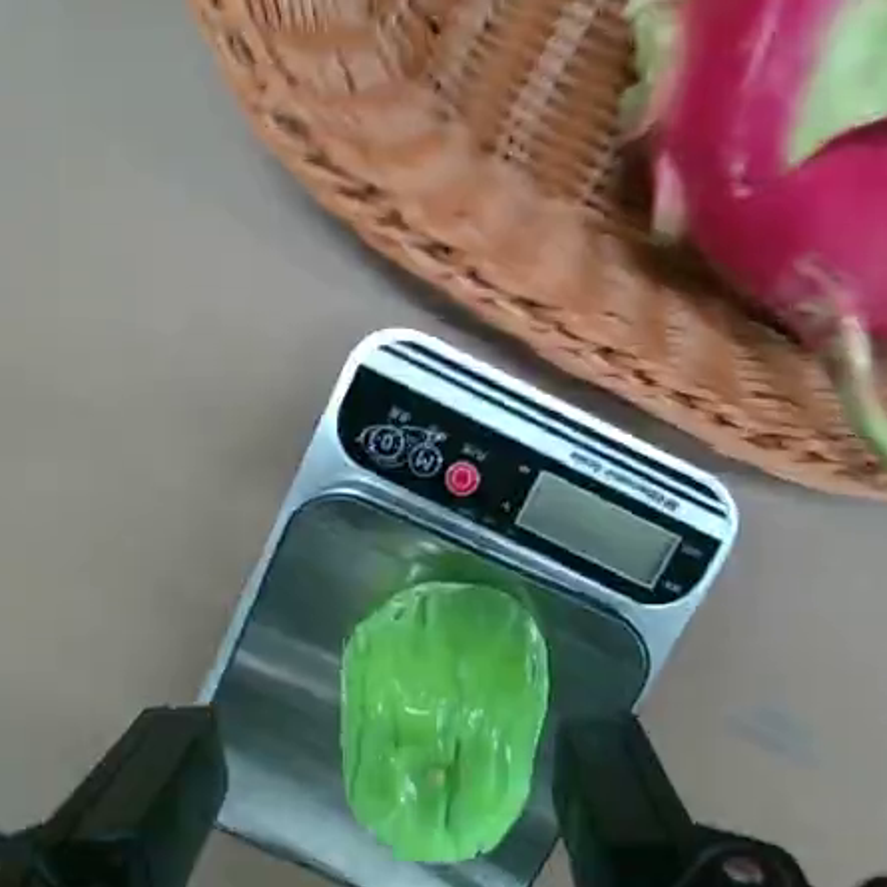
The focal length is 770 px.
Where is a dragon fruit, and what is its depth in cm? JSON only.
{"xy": [880, 162], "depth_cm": 15.1}
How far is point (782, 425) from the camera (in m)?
0.213
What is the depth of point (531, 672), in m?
0.223
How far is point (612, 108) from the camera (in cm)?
24.6
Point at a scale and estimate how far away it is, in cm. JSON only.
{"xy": [403, 427], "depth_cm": 26.5}
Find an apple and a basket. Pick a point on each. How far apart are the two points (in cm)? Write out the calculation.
Apple: at (445, 720), depth ≈ 20.1 cm
Basket: at (461, 222), depth ≈ 21.4 cm
Offset in the image plane ≈ 13.4 cm
Depth offset = 21.4 − 20.1 = 1.3 cm
Distance = √(offset in the image plane² + depth offset²) = √(13.4² + 1.3²) = 13.5 cm
